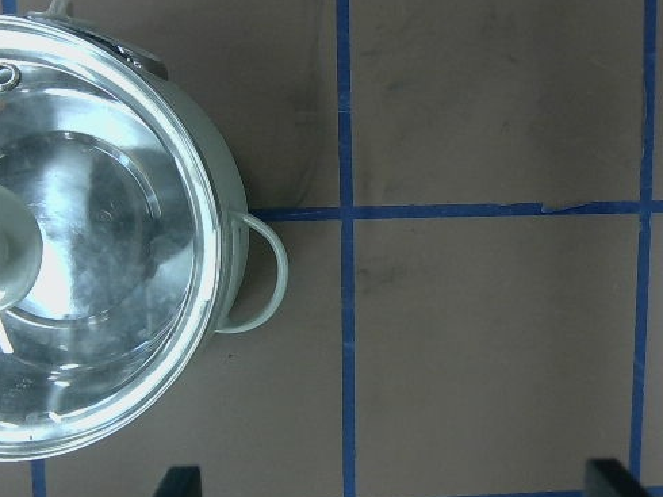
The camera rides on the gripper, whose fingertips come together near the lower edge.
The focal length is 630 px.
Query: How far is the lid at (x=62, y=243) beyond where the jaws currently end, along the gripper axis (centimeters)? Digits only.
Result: 24.4
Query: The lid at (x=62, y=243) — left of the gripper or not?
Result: yes
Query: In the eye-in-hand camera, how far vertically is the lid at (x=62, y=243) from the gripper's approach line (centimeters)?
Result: up by 3.7
